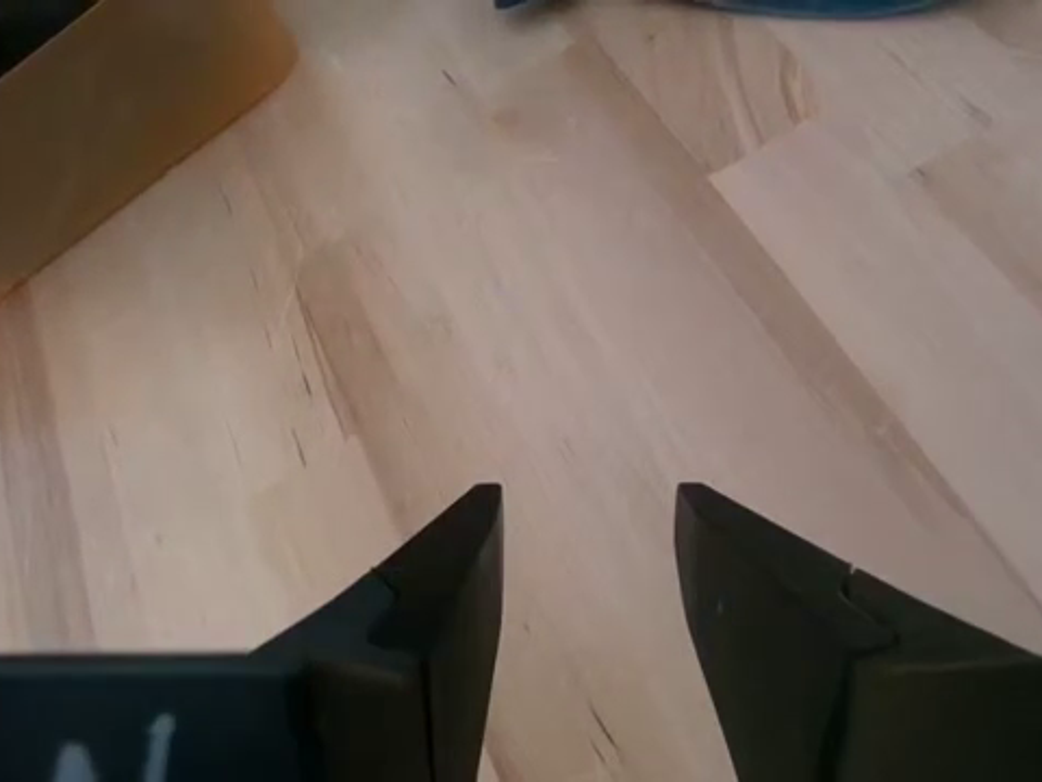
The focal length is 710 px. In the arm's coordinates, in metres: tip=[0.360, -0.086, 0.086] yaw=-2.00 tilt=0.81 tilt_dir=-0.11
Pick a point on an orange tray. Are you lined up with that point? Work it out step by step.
Orange tray: at (27, 198)
Where the gripper would land if lowered straight down: (672, 596)
Error right in the image ~ -0.230 m
Error up in the image ~ 0.154 m
Image right, in the arm's axes = (cos(yaw), sin(yaw)) = (cos(-2.00), sin(-2.00)) = (-0.416, -0.909)
Image up, in the arm's axes = (-sin(yaw), cos(yaw)) = (0.909, -0.416)
Move = error right * image right + error up * image up = -0.230 * (-0.416, -0.909) + 0.154 * (0.909, -0.416) = (0.236, 0.145) m
New position = tip + move = (0.360, -0.086) + (0.236, 0.145) = (0.596, 0.059) m
Length of the move = sqrt(0.236**2 + 0.145**2) = 0.277 m
Lined up (within 0.02 m)? 0.277 >= 0.02, so no
